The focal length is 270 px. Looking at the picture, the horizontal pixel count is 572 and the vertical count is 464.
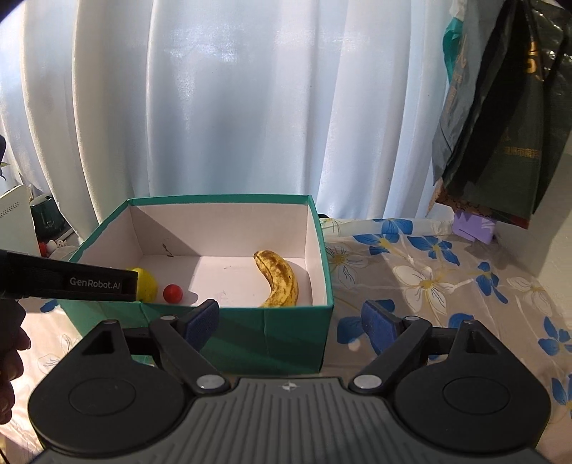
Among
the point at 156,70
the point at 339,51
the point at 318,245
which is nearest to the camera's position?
the point at 318,245

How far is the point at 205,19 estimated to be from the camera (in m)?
0.312

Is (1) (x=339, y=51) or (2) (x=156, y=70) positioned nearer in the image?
(2) (x=156, y=70)

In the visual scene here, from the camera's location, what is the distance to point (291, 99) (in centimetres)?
42.6

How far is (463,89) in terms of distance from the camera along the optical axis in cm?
25.6

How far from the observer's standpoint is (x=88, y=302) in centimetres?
19.2

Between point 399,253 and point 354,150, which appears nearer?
point 399,253

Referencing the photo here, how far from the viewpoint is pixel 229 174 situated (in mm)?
500

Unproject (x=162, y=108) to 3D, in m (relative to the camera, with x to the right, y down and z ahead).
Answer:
(-0.220, -0.231, 0.385)

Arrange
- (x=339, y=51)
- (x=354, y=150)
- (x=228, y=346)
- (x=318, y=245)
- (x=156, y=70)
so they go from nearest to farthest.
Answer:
(x=228, y=346) → (x=318, y=245) → (x=156, y=70) → (x=339, y=51) → (x=354, y=150)

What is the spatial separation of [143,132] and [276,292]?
1.261 ft

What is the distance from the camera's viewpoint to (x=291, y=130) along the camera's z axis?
1.510 feet

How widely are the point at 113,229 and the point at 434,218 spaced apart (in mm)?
596

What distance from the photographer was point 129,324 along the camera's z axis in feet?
0.671

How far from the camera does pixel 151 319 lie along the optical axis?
0.656 ft

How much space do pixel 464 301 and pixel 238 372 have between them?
33.0 centimetres

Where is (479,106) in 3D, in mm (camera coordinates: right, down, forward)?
(221, -156, 220)

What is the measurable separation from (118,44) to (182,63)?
0.470 ft

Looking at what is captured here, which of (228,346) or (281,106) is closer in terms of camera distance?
(228,346)

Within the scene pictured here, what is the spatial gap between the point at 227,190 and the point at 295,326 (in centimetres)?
37.8

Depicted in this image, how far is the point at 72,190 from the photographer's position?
0.429 meters

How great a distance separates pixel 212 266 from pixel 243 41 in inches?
15.05

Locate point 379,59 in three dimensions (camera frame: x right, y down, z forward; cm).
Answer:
(15.9, -32.2, 37.1)
